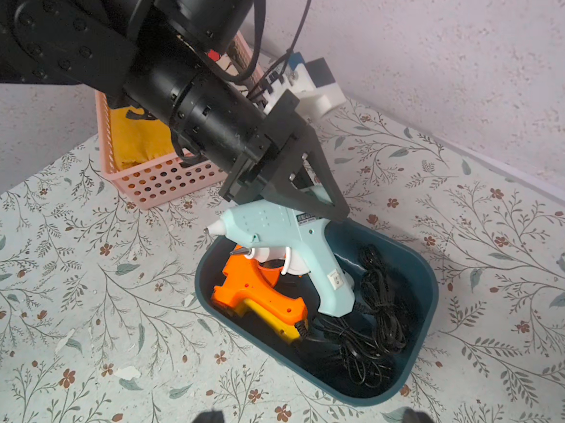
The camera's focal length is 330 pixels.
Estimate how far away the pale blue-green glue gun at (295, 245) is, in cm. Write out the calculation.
Physical size: about 12.1 cm
Opposite edges: (238, 205), (352, 286)
Apparent size = sqrt((352 - 238)^2 + (286 - 205)^2) = 140 px
Depth = focal length * physical size / apparent size = 330 * 12.1 / 140 = 28.5 cm
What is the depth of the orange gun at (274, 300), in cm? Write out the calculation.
Physical size: about 10.8 cm
Opposite edges: (222, 273), (306, 317)
Apparent size = sqrt((306 - 222)^2 + (317 - 273)^2) = 95 px
Depth = focal length * physical size / apparent size = 330 * 10.8 / 95 = 37.5 cm
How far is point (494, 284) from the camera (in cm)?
39.8
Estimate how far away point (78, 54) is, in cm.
19.0
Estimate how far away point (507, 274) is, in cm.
40.3
